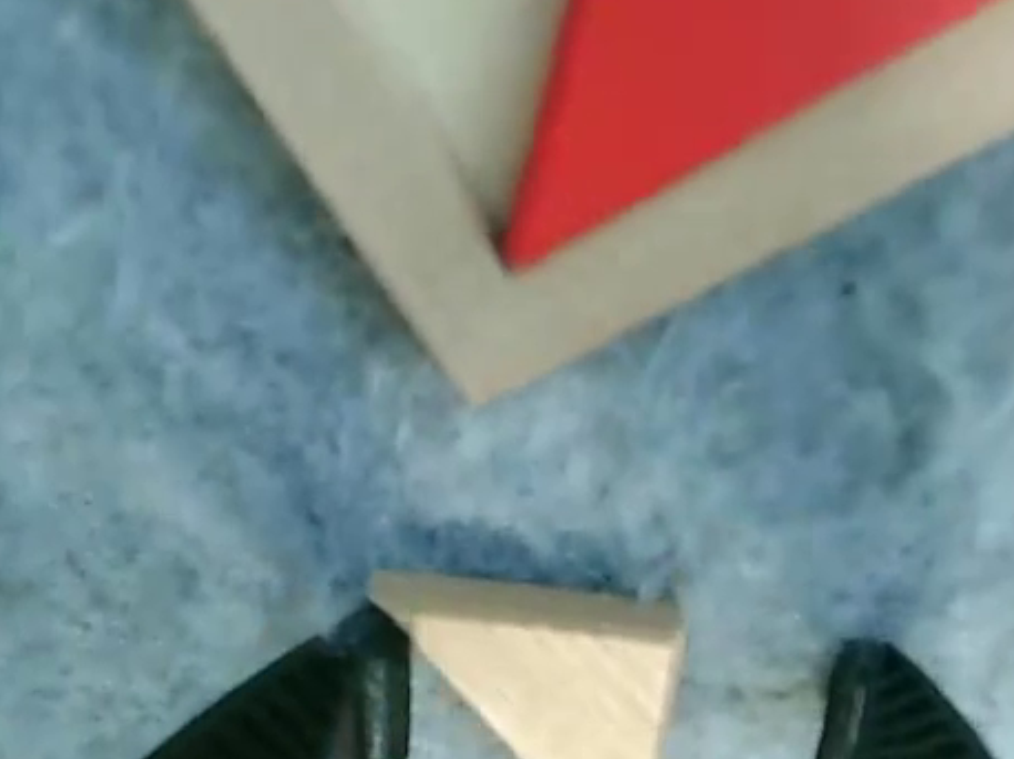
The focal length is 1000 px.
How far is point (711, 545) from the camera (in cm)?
10.8
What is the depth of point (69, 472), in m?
0.110
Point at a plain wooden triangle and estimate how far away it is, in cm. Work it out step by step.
Pixel: (561, 682)
Edge pixels: (495, 732), (638, 599)
Span in the image = √((638 − 495)² + (732 − 599)²) = 195 px
Actual span ≈ 2.1 cm
Depth = focal length × actual span ÷ span in the image = 1000 × 2.1 ÷ 195 = 10.8 cm
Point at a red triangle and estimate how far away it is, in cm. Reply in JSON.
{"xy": [775, 23], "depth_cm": 7.3}
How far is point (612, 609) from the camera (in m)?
0.109
